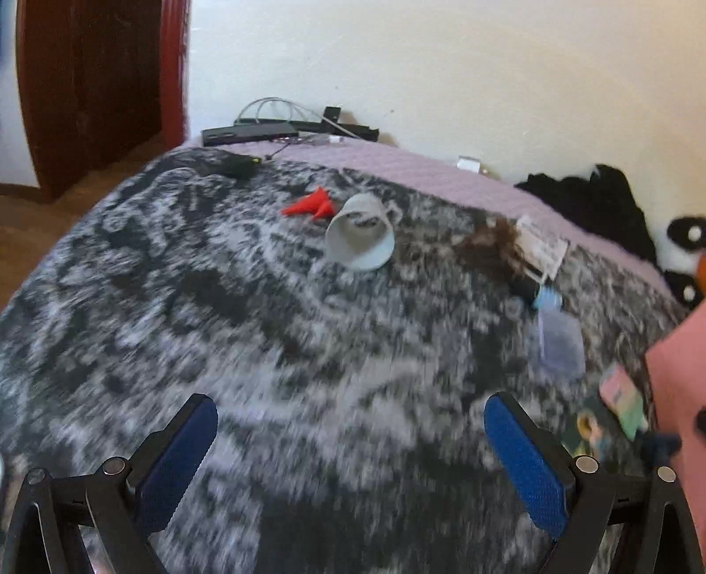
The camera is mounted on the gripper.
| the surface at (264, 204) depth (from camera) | 30.1 cm. |
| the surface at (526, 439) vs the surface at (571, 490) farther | The surface at (526, 439). |
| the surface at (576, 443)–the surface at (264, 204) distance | 38.0 cm. |
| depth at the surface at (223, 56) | 46.6 cm. |
